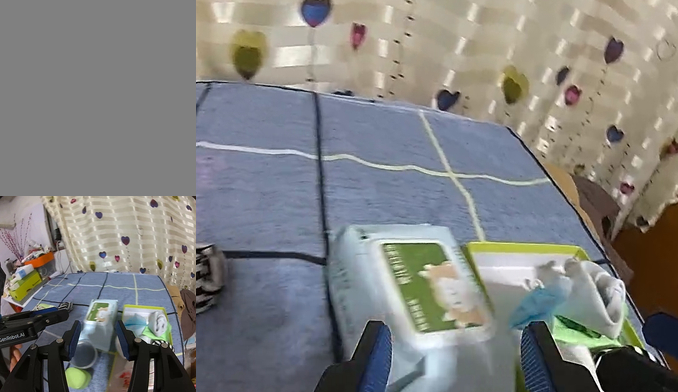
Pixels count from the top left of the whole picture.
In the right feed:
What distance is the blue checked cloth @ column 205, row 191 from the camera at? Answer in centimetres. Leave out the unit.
31.9
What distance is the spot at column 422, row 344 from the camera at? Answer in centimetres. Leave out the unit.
20.2
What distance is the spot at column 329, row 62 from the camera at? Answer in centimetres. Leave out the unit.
54.4
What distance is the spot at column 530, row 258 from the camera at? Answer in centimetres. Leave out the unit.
38.7
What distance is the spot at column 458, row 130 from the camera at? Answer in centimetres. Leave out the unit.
59.4
